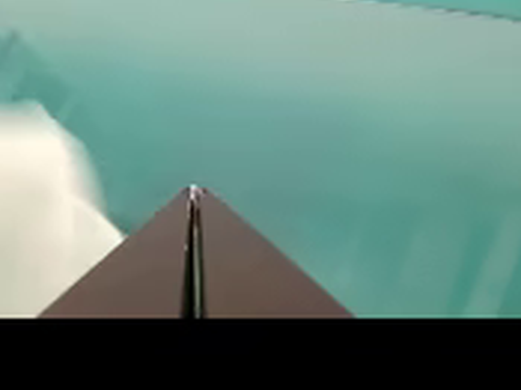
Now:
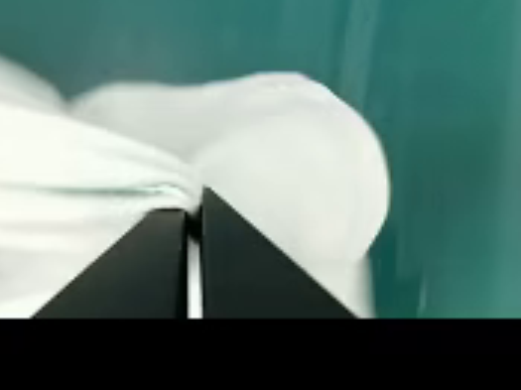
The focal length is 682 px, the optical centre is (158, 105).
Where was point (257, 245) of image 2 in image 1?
on the gripper
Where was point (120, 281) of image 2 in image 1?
on the gripper
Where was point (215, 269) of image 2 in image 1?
on the gripper
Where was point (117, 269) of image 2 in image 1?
on the gripper
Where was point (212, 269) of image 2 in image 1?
on the gripper
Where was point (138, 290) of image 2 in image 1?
on the gripper
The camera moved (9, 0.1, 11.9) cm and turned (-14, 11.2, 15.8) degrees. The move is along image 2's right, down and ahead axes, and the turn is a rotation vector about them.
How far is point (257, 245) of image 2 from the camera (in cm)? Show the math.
Same point in image 1: it moves with the camera, so can't triangulate
Depth by eye ≈ 13.2 cm
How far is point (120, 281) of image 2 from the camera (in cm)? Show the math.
Same point in image 1: it moves with the camera, so can't triangulate
Depth by eye ≈ 11.5 cm
